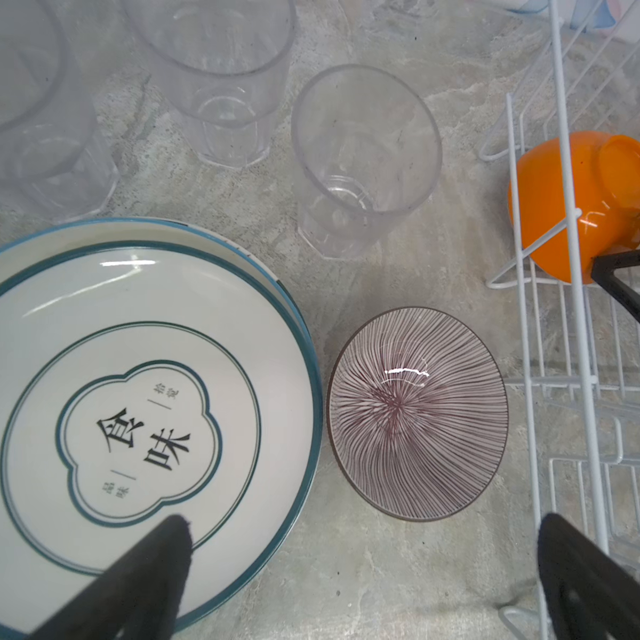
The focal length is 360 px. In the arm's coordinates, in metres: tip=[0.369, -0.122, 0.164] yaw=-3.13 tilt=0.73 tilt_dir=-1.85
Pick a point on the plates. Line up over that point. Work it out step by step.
Plates: pixel (82, 399)
Going straight down, the gripper lands at: (312, 474)
Gap right in the picture ≈ -0.118 m
Gap up in the picture ≈ 0.038 m
Picture right, in the arm's axes = (cos(yaw), sin(yaw)) = (cos(-3.13), sin(-3.13)) = (-1.000, -0.012)
Picture up, in the arm's axes = (-sin(yaw), cos(yaw)) = (0.012, -1.000)
Move = gap right × picture right + gap up × picture up = -0.118 × (-1.000, -0.012) + 0.038 × (0.012, -1.000) = (0.118, -0.037) m
New position = tip + move = (0.369, -0.122) + (0.118, -0.037) = (0.487, -0.159) m
Length of the move = √(0.118² + (-0.037)²) = 0.124 m
Lined up already (within 0.02 m)? 0.124 ≥ 0.02, so no
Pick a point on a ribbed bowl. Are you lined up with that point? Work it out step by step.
Ribbed bowl: pixel (416, 415)
Going straight down, the gripper lands at: (312, 474)
Gap right in the picture ≈ 0.076 m
Gap up in the picture ≈ 0.029 m
Picture right, in the arm's axes = (cos(yaw), sin(yaw)) = (cos(-3.13), sin(-3.13)) = (-1.000, -0.012)
Picture up, in the arm's axes = (-sin(yaw), cos(yaw)) = (0.012, -1.000)
Move = gap right × picture right + gap up × picture up = 0.076 × (-1.000, -0.012) + 0.029 × (0.012, -1.000) = (-0.076, -0.030) m
New position = tip + move = (0.369, -0.122) + (-0.076, -0.030) = (0.293, -0.152) m
Length of the move = √((-0.076)² + (-0.030)²) = 0.082 m
Lined up (within 0.02 m)? 0.082 ≥ 0.02, so no
